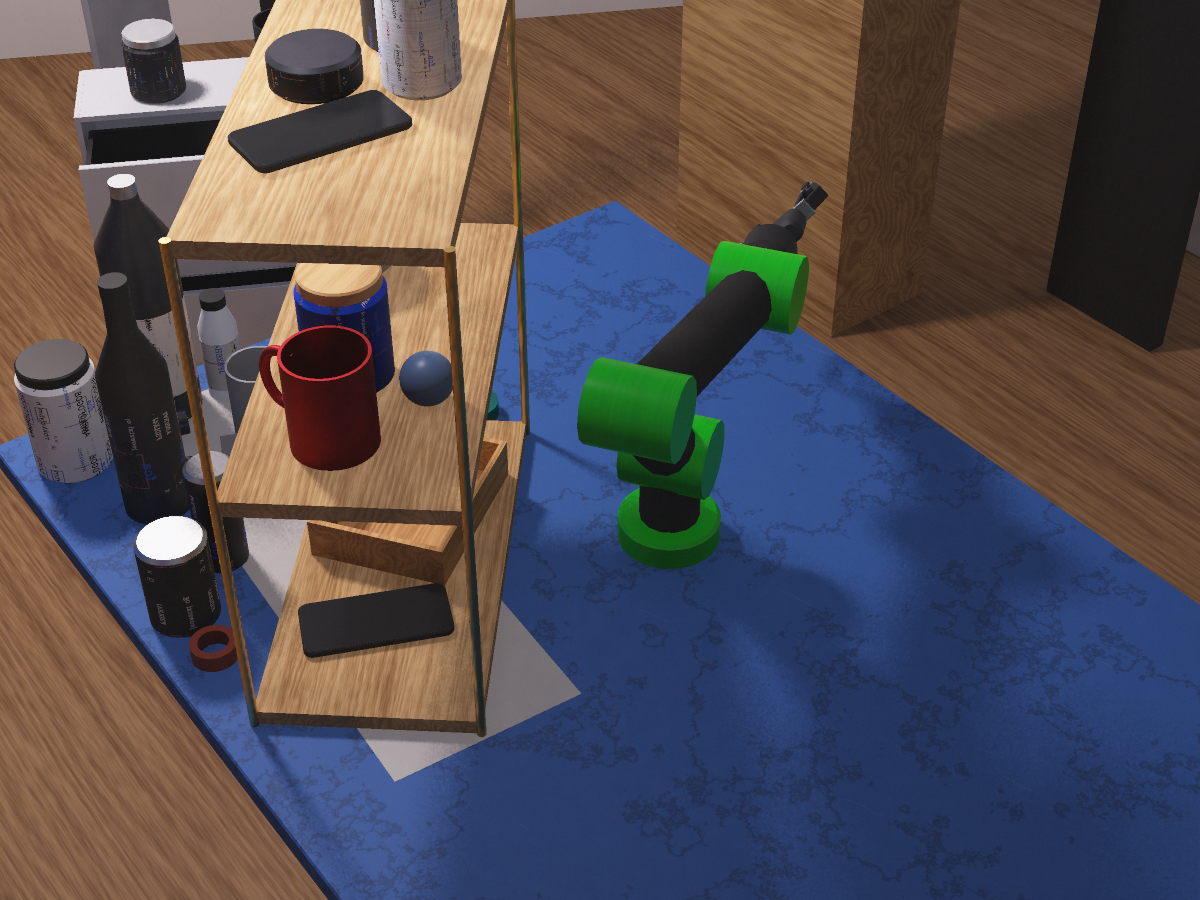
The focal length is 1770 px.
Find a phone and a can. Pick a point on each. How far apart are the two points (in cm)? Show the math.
Phone: pixel (319, 131), depth ~ 150.9 cm
Can: pixel (177, 576), depth ~ 178.1 cm
Difference across the image ~ 44.0 cm
Depth difference = 178.1 - 150.9 = 27.2 cm
Distance = sqrt(difference across the image**2 + depth difference**2) = sqrt(44.0**2 + 27.2**2) = 51.7 cm
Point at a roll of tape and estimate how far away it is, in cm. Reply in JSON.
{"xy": [215, 658], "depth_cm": 179.1}
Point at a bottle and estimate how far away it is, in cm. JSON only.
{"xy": [216, 340], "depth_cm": 209.4}
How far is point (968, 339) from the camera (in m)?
3.527
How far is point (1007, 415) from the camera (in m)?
3.337
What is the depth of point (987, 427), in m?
3.309
